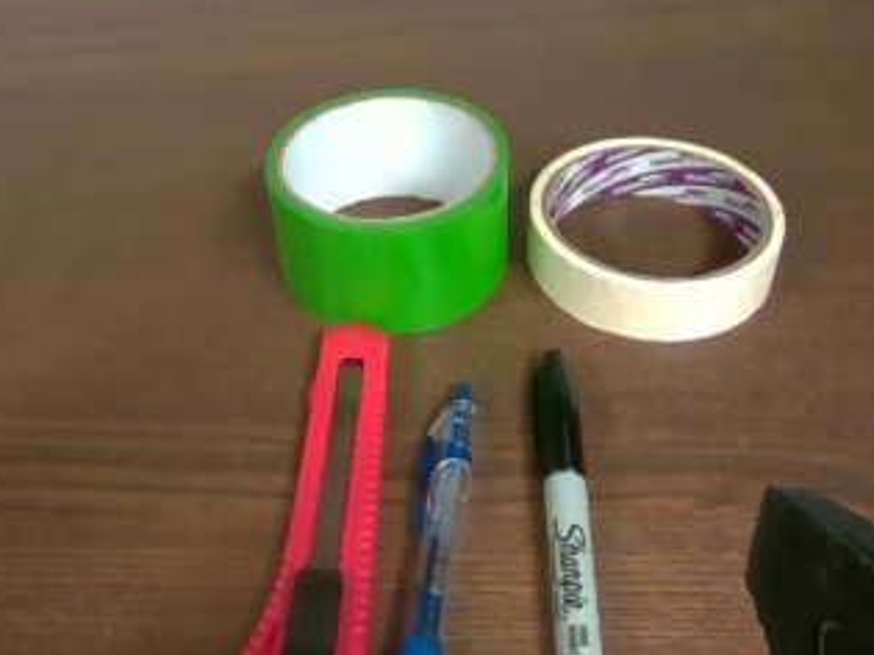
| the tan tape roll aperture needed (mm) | 87 |
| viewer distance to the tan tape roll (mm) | 308 |
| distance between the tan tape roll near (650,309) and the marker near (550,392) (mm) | 48 |
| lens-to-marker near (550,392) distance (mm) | 293 |
